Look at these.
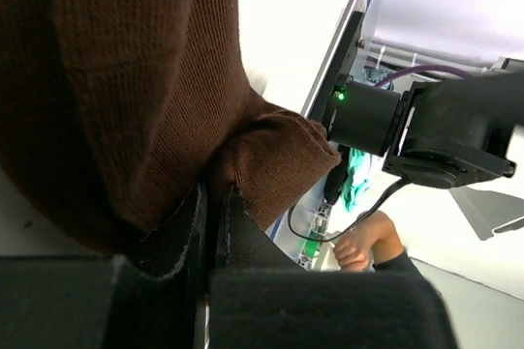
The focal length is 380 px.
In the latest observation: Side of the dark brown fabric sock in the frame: left.
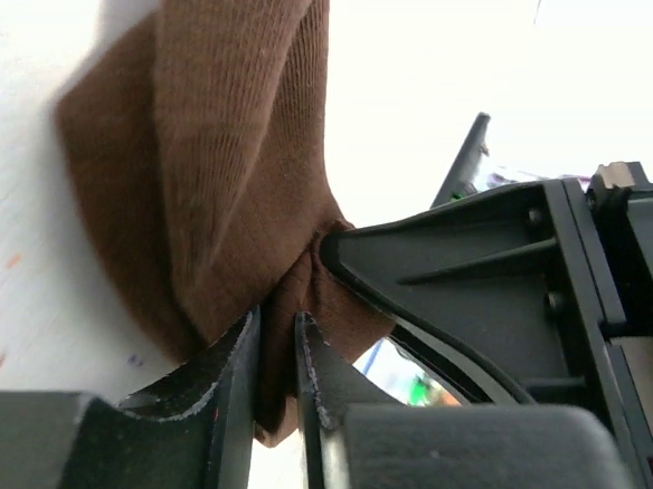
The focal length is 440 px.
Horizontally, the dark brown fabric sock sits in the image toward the left.
